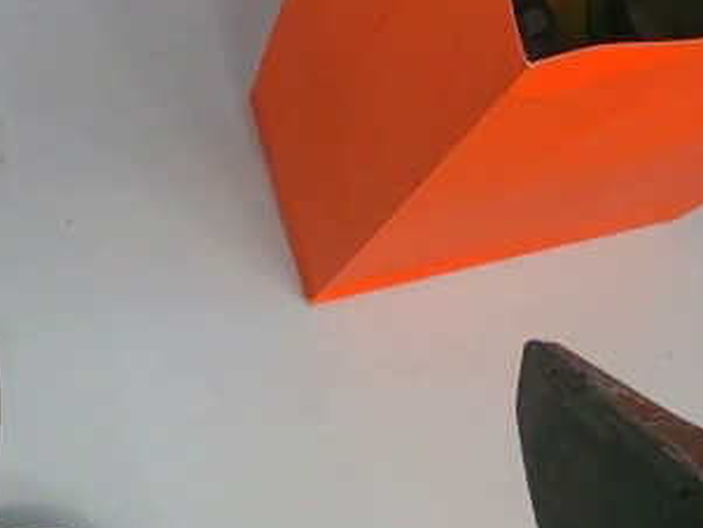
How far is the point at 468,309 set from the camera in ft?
1.65

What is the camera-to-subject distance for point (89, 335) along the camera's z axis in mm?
453

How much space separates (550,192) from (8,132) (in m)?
0.25

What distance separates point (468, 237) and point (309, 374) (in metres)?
0.11

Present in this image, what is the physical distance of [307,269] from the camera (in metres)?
0.47

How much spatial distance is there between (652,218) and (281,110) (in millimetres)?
200

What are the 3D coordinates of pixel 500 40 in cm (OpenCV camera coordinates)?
(3.6, -5.4, 24.6)

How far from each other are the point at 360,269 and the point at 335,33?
0.358 ft

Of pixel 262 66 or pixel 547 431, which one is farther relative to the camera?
pixel 262 66

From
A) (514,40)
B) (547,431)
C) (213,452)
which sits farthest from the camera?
(213,452)

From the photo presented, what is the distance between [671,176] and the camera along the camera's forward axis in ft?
1.36

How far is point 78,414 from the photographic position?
44.4 centimetres

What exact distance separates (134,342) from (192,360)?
0.093 feet

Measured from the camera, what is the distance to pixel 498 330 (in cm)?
50.4

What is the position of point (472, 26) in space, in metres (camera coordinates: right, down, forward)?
(0.030, -0.061, 0.258)

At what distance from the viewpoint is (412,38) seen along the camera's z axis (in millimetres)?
295

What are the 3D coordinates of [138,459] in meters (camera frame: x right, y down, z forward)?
(-0.096, 0.087, 0.446)

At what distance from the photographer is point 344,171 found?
383 mm

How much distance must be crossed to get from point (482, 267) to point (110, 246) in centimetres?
18.4

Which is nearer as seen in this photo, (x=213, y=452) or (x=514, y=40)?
(x=514, y=40)

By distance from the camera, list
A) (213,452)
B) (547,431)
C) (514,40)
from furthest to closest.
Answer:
1. (213,452)
2. (514,40)
3. (547,431)

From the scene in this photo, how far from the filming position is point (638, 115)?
30.3cm
